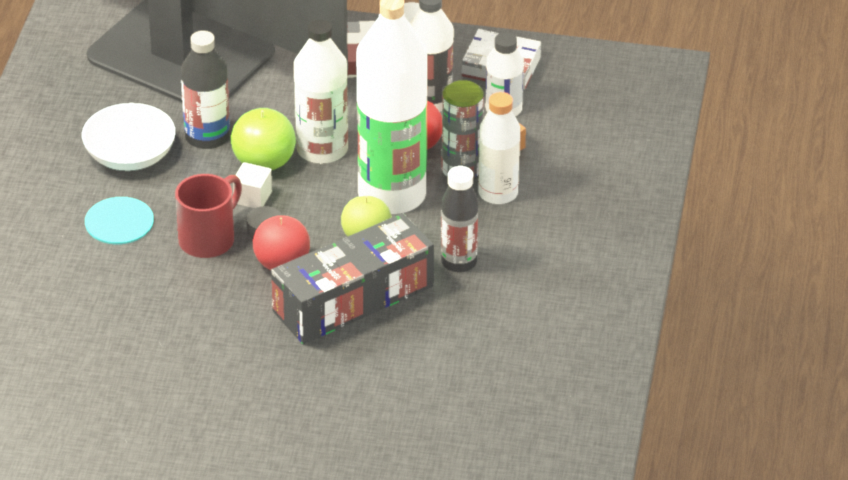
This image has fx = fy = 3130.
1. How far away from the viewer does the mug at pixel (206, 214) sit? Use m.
Approximately 3.94 meters
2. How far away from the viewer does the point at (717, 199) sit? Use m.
Approximately 5.37 meters
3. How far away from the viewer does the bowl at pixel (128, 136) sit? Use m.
Approximately 4.16 meters
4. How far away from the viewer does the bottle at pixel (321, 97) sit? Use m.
Approximately 4.05 meters
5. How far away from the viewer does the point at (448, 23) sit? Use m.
Approximately 4.14 meters
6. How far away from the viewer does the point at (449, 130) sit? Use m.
Approximately 4.05 meters
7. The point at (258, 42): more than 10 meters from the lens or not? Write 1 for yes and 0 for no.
0
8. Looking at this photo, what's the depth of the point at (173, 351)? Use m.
Approximately 3.86 meters
